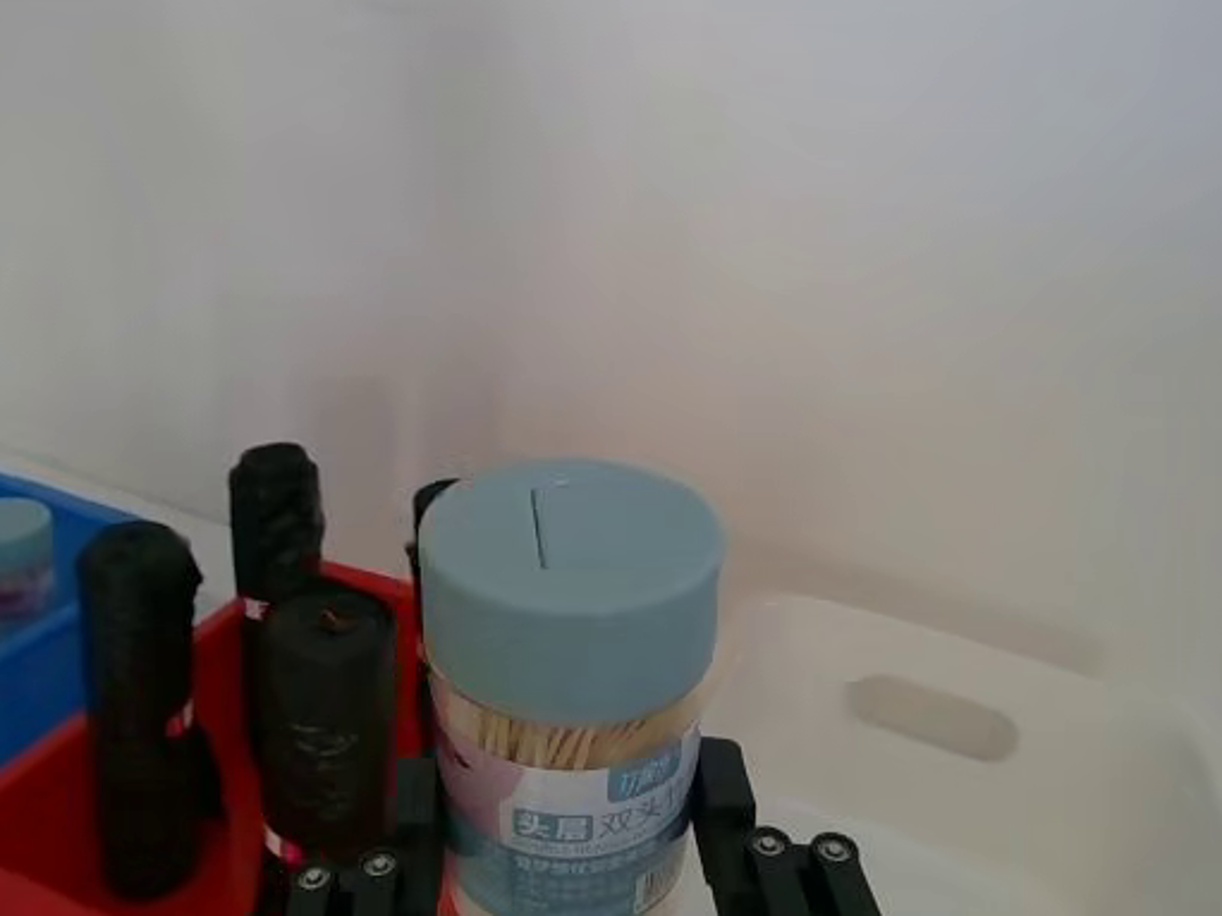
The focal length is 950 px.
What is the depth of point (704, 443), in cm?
50.9
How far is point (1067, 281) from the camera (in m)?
0.408
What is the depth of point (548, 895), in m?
0.142
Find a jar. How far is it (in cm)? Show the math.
Location: (575, 568)
Opposite edges: (438, 713), (697, 713)
Size in pixels = 697 - 438 = 259 px
True size ≈ 3.8 cm
Depth = focal length · true size / size in pixels = 950 · 3.8 / 259 = 13.9 cm
